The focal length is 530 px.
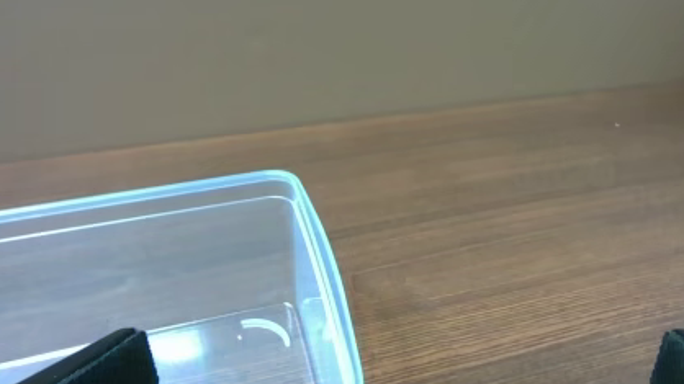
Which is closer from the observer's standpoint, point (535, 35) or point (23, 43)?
point (23, 43)

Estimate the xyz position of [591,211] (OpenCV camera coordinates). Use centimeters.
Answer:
(21.4, 1.7, 43.4)

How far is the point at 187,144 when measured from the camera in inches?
23.36

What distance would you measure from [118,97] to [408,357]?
1.383ft

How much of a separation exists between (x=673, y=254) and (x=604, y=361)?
13.4 cm

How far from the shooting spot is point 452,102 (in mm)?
652

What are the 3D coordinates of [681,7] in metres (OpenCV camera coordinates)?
(0.451, -0.246, 0.643)

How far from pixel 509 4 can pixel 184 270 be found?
0.474 meters

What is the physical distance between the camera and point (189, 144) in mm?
593

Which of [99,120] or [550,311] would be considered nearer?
[550,311]

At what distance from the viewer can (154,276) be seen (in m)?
0.344

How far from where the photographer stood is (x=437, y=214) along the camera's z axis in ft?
1.463

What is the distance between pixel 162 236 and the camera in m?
0.327

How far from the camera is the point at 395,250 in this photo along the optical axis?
408mm

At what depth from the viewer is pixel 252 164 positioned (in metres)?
0.547

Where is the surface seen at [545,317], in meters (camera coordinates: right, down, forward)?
(0.133, 0.082, 0.337)

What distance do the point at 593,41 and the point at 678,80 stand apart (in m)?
0.160

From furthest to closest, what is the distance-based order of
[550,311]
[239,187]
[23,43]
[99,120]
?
[99,120] > [23,43] > [550,311] > [239,187]

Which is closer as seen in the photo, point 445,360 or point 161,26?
point 445,360

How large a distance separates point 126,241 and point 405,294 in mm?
177

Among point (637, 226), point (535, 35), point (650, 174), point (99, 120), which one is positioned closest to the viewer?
point (637, 226)

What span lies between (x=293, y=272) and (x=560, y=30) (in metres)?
0.482

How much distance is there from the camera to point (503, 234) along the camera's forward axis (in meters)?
0.416
